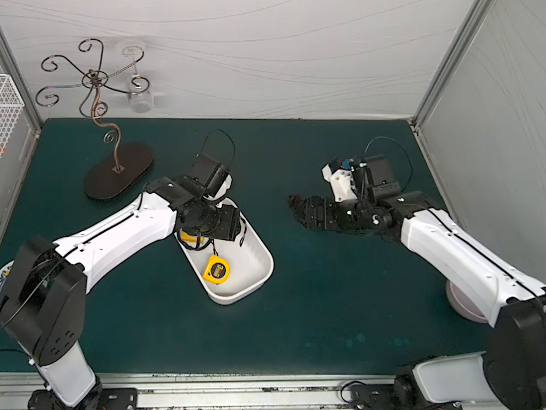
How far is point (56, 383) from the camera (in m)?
0.557
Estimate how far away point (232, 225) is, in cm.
76.6
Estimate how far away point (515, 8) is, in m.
0.895
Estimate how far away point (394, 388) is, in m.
0.692
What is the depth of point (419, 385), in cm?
64.5
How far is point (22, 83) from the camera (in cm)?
112.2
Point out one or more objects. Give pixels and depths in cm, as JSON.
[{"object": "glass cup", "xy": [140, 99], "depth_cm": 102.7}, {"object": "copper wire stand", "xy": [133, 160], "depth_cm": 108.8}]
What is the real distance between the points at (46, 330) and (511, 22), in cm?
109.3
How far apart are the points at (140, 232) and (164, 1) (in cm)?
63.9
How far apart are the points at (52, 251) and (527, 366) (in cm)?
53.8
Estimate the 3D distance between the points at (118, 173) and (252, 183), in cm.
42.8
